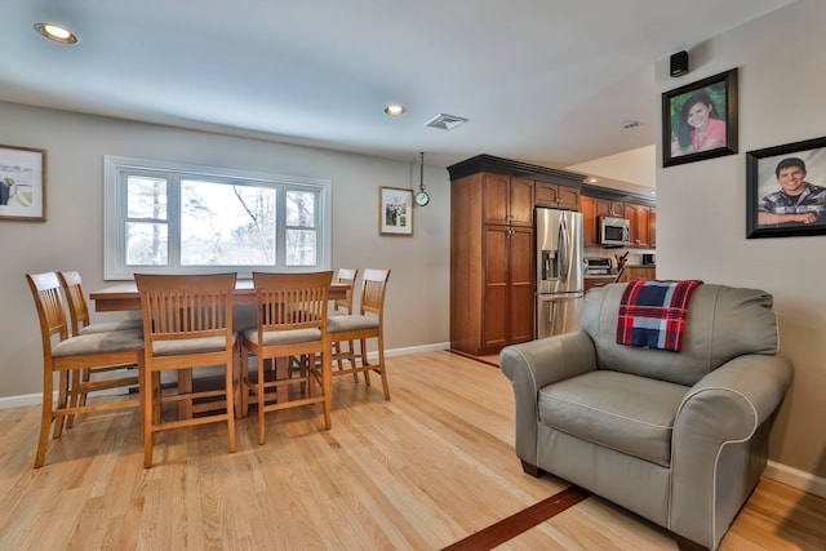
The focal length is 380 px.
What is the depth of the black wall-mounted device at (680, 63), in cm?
214.5
